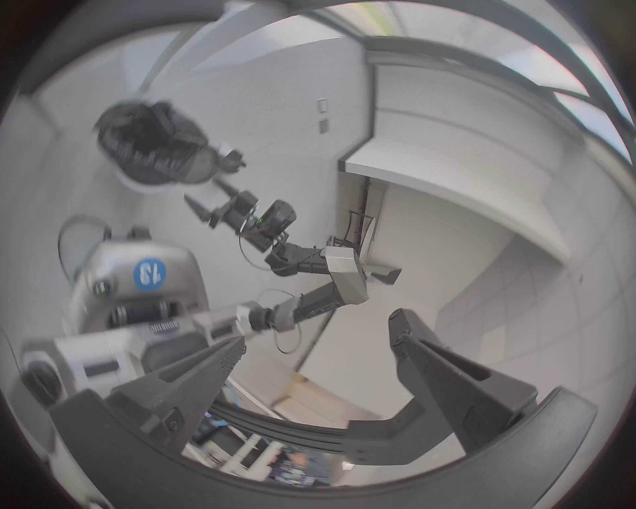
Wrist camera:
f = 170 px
Query: From where the camera stands, is the surface at (467,179) or the surface at (451,261) closer?
Result: The surface at (467,179) is in front.
Query: Let me know the depth of the surface at (448,160). Answer in m.
Result: Estimated at 1.8 m.
Query: At what distance from the camera does the surface at (197,143) appear, in m?
Result: 0.3 m.
Query: how far away is the surface at (451,261) from the surface at (467,179)
Answer in m.
Result: It's about 1.8 m.
Query: What's the distance from my viewpoint to the surface at (414,123), in m?
Result: About 1.9 m.
Query: I'd like the distance from the camera to the surface at (355,147). Answer in m.
Result: 2.0 m or so.
